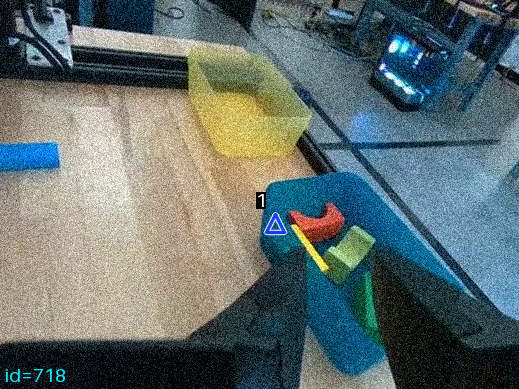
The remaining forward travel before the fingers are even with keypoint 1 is 231 mm.
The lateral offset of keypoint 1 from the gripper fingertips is 33 mm to the left.
